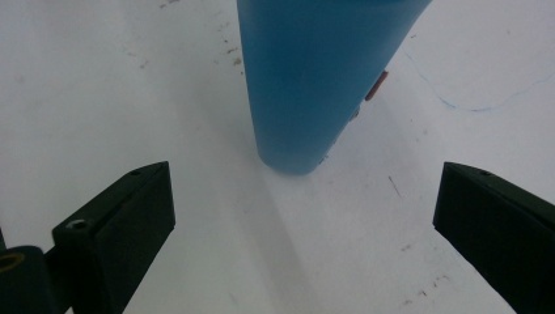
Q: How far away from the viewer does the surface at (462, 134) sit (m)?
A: ~0.197 m
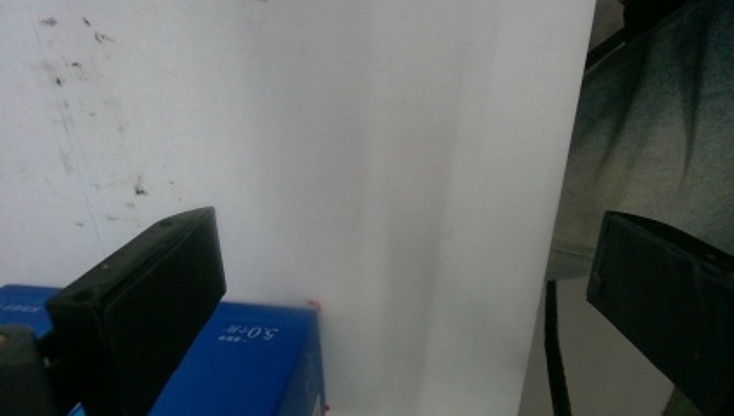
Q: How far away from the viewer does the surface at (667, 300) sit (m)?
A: ~0.072 m
